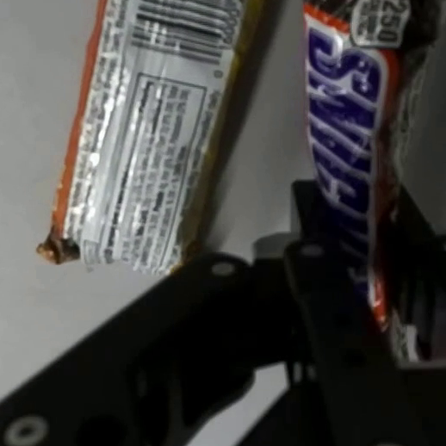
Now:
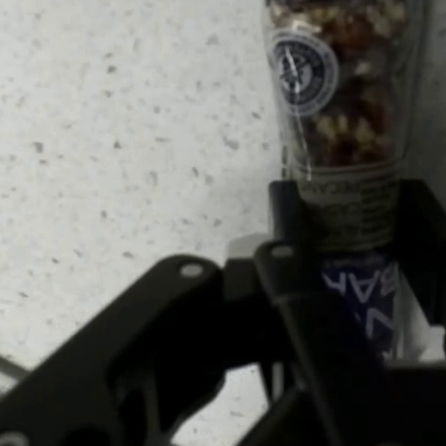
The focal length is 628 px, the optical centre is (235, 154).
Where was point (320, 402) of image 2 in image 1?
on the gripper
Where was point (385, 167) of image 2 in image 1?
moved
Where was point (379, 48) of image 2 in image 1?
moved
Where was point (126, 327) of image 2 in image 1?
on the gripper
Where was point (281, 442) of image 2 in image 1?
on the gripper
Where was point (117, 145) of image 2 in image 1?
out of view
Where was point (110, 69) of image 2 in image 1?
out of view
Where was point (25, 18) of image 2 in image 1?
out of view
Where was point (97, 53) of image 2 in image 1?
out of view
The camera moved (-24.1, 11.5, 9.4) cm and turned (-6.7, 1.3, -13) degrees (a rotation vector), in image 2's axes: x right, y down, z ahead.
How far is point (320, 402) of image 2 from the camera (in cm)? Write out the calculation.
In image 1: it moves with the camera, so can't triangulate
Depth by eye ~ 7.9 cm
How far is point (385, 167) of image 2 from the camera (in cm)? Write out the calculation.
In image 1: it moved, so can't triangulate
Depth by eye ~ 15.0 cm
